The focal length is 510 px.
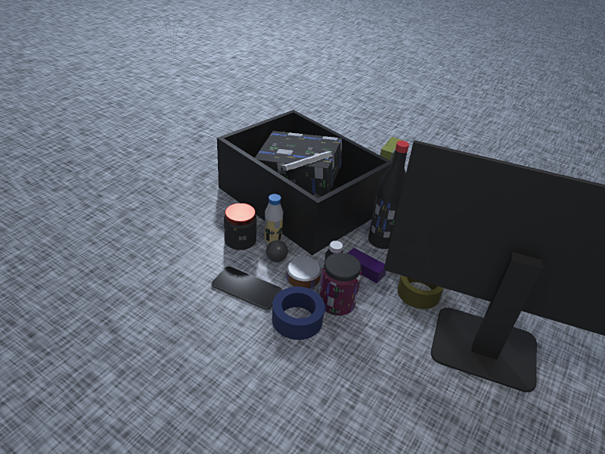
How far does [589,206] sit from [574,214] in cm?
2.8

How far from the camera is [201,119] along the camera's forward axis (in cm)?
188.8

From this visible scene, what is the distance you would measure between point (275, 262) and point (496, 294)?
1.760 ft

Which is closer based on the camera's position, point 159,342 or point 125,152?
point 159,342

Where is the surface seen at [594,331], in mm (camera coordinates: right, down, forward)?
(574, 204, 1007)

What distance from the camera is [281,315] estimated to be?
1109mm

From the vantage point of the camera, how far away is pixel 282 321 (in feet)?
3.611

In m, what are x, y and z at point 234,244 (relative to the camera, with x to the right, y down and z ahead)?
(-0.176, 0.044, 1.319)

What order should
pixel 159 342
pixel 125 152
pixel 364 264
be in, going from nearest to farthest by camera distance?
pixel 159 342
pixel 364 264
pixel 125 152

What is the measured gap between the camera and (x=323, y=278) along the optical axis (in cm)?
114.4

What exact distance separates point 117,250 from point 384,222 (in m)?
0.687

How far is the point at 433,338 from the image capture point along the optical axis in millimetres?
1144

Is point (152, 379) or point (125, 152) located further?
point (125, 152)

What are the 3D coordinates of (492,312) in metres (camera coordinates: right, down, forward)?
(0.384, 0.172, 1.035)

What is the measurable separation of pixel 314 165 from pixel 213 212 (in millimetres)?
324

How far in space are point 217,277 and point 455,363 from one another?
57.8 cm

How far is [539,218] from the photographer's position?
0.912 metres

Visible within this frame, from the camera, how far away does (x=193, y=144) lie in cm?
174.4

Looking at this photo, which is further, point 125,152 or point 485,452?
point 125,152

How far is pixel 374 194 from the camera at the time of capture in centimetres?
142.1

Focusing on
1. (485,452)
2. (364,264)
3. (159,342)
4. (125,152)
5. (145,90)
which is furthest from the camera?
(145,90)

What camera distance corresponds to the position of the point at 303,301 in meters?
1.181

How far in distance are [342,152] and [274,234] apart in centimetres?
36.2
